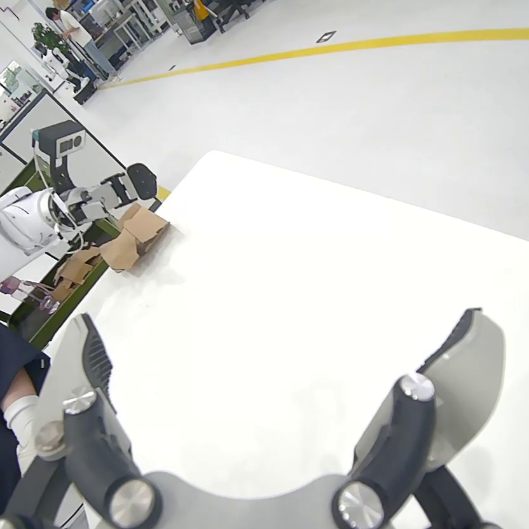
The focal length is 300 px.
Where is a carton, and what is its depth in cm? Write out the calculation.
Location: (140, 227)
Edge pixels: (109, 266), (151, 212)
Apparent size = √((151 − 109)² + (266 − 212)²) = 68 px
Real size ≈ 14.0 cm
Distance = focal length × real size ÷ apparent size = 300 × 14.0 ÷ 68 = 61.8 cm
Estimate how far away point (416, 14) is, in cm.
172.3
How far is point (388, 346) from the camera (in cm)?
30.9
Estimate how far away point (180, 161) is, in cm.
217.2
